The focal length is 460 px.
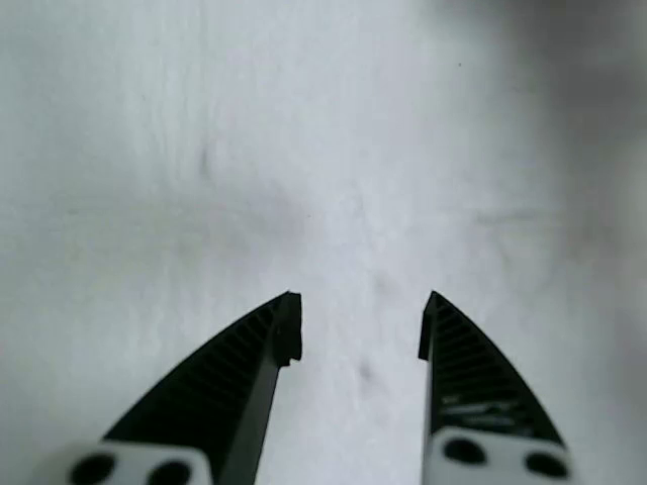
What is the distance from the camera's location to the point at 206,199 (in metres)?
0.187

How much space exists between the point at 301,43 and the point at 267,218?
0.236 feet

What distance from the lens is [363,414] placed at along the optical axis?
0.183m

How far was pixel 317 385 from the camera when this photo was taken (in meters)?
0.184

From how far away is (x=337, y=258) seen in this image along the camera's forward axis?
183mm

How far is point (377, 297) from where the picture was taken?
18.3 cm

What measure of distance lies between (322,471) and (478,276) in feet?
0.328

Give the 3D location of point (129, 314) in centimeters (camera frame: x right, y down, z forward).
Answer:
(-7.9, 3.0, 18.9)

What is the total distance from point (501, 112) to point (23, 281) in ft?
0.680

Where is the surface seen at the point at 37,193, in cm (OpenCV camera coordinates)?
(-11.9, -2.0, 19.1)

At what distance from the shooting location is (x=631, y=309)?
0.581 ft

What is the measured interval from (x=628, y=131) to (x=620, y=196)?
0.025 m

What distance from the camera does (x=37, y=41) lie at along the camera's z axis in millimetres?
191

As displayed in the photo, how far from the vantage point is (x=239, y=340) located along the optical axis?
0.112 m

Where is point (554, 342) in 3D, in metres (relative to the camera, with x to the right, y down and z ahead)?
(0.090, 0.039, 0.179)

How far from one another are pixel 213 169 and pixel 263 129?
1.02 inches

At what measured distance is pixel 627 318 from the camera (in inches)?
6.97

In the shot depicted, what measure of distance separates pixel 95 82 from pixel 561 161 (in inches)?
7.49
